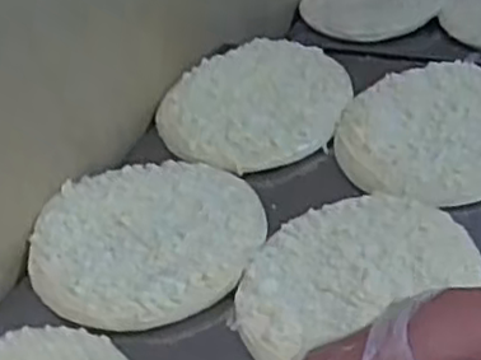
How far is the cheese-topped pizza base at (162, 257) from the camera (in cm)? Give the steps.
Edges: (29, 239), (265, 239)
Physical size ≈ 21.1 cm
Size in pixels = 265 - 29 = 236 px
Focal length ≈ 850 px
Distance from the camera = focal length × physical size / size in pixels = 850 × 21.1 / 236 = 76.0 cm
